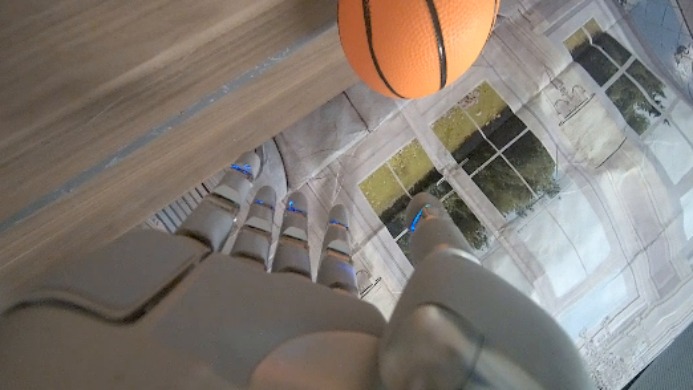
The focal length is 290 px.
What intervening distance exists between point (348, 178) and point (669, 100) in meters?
0.729

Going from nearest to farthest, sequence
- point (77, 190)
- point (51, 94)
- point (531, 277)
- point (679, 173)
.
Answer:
point (51, 94) < point (77, 190) < point (531, 277) < point (679, 173)

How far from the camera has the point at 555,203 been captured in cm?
60.1

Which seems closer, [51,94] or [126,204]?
[51,94]

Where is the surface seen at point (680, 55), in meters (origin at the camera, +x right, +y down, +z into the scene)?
(0.824, -0.319, 0.787)

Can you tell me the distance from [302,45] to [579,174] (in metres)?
0.606

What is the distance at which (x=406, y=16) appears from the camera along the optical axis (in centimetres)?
19.5

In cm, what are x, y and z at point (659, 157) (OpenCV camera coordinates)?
(65.2, -7.2, 65.5)

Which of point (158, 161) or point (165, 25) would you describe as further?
point (158, 161)

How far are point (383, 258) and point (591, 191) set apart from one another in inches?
17.04

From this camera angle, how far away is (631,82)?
685mm

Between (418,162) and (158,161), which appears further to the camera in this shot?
(418,162)

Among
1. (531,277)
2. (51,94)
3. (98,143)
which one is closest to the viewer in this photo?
(51,94)

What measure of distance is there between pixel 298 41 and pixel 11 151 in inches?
8.95

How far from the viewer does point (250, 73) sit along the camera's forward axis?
282mm

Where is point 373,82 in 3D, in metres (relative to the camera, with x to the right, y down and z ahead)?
(0.021, -0.083, 0.241)

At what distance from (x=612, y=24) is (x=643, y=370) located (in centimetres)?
77.9

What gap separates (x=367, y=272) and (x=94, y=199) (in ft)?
1.419

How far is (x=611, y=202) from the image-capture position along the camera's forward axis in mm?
624

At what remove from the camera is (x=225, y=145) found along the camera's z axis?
410 millimetres

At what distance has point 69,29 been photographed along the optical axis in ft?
0.443

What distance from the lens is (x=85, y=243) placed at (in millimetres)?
386

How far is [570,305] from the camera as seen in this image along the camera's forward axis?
2.015 feet
